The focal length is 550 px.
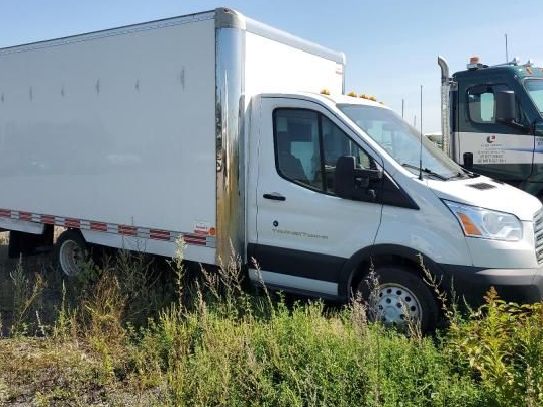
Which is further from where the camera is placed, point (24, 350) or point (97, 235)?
point (97, 235)

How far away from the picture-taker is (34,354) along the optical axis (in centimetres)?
453

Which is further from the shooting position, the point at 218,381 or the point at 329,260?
the point at 329,260

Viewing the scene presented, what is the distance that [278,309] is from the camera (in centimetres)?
500

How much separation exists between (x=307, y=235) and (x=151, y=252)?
6.24 ft

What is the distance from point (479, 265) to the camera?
4473mm

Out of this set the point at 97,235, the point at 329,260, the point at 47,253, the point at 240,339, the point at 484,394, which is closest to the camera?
the point at 484,394

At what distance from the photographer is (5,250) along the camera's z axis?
31.7 ft

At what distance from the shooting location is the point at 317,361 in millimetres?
3706

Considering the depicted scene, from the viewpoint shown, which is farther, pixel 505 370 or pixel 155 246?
pixel 155 246

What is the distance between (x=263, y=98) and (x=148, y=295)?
236 centimetres

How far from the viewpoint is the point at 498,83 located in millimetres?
8344

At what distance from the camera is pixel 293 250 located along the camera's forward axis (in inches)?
211

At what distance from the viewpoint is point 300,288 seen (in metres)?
5.41

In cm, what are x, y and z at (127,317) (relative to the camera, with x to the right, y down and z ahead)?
(-139, 110, 529)

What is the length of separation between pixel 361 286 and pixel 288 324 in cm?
102

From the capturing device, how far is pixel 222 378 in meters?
3.59

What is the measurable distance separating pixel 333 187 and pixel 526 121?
4504 millimetres

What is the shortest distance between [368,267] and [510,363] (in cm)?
153

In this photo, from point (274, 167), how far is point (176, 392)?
2521 mm

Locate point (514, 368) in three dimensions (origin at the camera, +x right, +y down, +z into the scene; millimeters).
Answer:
(1577, 1071, 3605)

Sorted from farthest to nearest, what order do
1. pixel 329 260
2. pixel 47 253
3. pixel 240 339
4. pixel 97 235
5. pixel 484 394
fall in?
pixel 47 253 → pixel 97 235 → pixel 329 260 → pixel 240 339 → pixel 484 394

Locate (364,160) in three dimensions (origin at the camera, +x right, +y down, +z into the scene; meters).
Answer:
(0.84, -0.39, 4.99)
